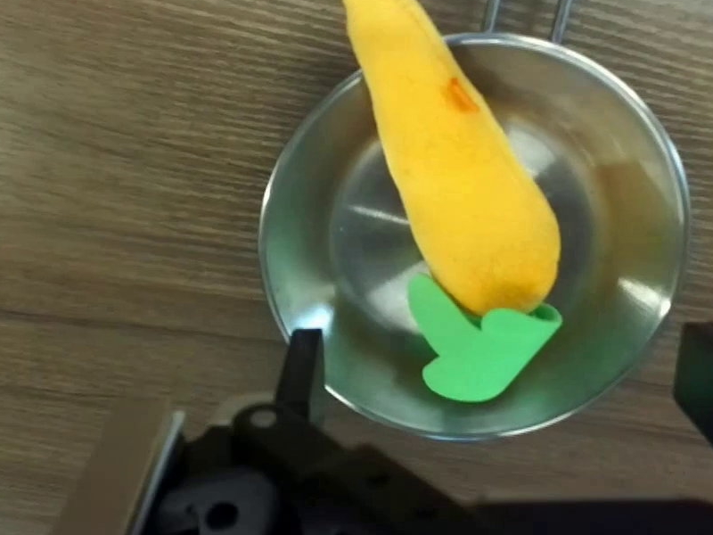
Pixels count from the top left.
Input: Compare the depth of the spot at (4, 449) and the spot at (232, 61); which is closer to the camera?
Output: The spot at (232, 61), I think.
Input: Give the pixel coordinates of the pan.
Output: (626, 219)
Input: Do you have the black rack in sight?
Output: no
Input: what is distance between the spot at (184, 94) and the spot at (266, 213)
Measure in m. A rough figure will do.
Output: 0.05 m or so.
